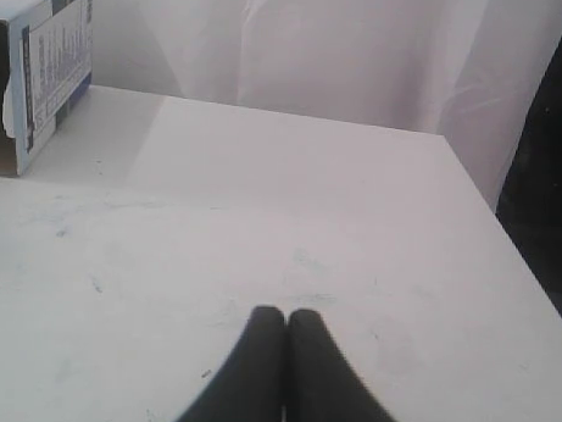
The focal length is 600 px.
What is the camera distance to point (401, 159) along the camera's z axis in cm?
66.5

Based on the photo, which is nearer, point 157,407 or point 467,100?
point 157,407

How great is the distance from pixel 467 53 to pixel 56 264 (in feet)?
1.87

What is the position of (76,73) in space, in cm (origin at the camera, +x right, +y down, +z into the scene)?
(-21.3, -14.3, 62.5)

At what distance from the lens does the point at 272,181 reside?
0.57m

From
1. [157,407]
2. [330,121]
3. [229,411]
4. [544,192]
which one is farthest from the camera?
[544,192]

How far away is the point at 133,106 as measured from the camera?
2.200 ft

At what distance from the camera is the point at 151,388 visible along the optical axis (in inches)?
13.48

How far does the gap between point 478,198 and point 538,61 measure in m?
0.28

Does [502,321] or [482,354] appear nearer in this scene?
[482,354]

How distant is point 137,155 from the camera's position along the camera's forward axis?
57.5cm

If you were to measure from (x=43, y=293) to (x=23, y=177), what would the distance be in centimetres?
15.5

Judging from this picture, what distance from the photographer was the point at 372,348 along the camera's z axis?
1.301ft

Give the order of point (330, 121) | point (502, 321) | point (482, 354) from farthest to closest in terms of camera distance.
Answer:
1. point (330, 121)
2. point (502, 321)
3. point (482, 354)

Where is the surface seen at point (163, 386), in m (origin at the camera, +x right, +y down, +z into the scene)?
(-0.066, 0.098, 0.345)

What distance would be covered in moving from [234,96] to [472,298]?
0.45 meters

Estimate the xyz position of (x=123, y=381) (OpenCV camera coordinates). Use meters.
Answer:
(-0.088, 0.095, 0.343)

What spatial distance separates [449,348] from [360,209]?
0.579ft

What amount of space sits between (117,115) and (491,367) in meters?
0.45

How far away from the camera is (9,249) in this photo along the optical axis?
1.400ft

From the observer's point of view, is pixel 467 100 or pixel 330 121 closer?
pixel 330 121

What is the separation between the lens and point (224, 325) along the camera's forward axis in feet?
1.29

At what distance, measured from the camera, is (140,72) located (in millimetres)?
783
